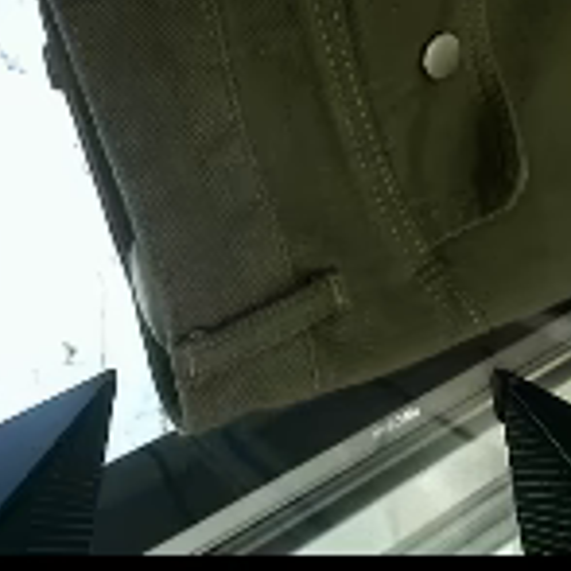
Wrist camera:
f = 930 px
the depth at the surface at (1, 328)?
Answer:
27.1 cm
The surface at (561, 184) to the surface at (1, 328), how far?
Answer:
19.1 cm
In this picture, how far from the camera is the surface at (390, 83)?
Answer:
27.7 cm
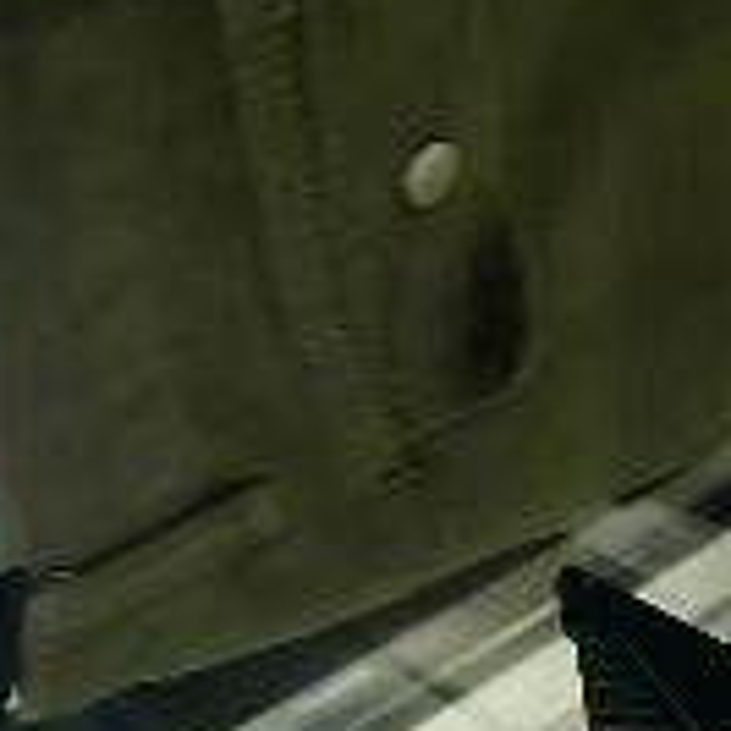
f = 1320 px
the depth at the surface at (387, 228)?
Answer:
29.2 cm
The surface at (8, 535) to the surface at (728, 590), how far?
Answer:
27.6 cm
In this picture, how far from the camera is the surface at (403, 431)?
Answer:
30.4 cm
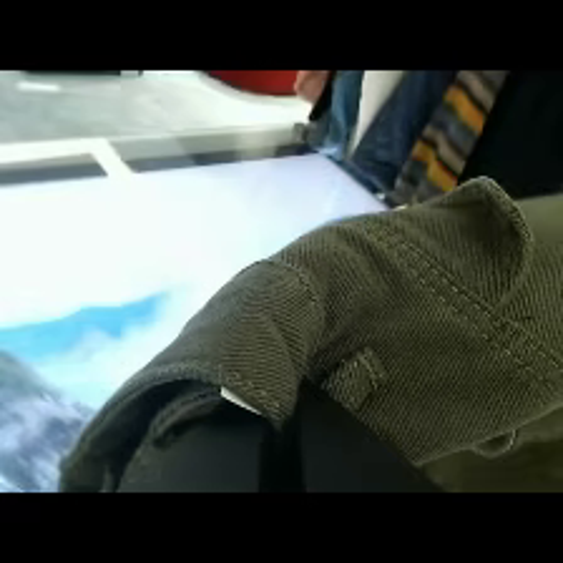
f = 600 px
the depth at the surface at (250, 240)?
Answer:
95.3 cm
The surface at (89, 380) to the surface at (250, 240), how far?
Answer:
37.8 cm
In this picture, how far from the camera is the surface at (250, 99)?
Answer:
135.3 cm
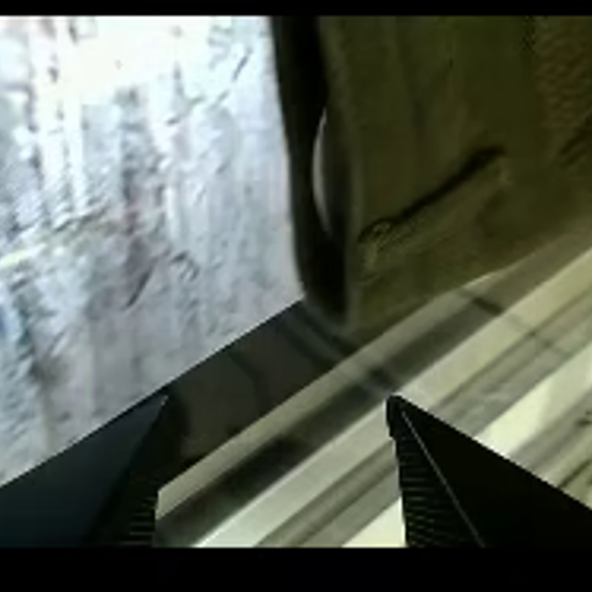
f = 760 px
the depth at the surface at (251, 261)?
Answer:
22.1 cm
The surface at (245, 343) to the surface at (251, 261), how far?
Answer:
3.0 cm
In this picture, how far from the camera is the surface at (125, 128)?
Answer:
17.3 cm
